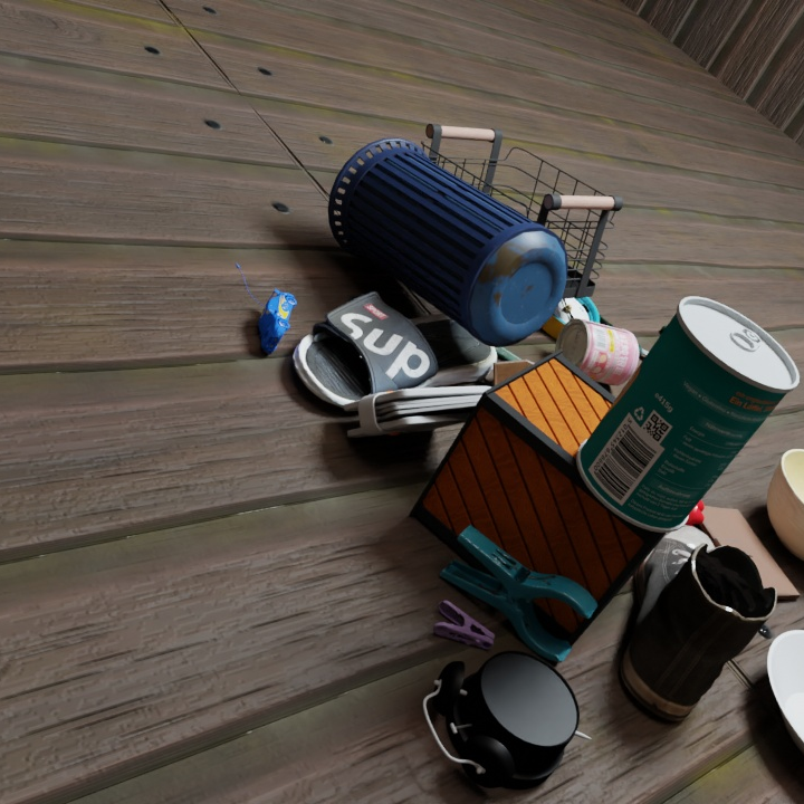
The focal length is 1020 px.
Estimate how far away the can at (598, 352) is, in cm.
118.4
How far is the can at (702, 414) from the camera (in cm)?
75.0
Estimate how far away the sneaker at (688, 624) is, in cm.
88.7
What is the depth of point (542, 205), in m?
1.144
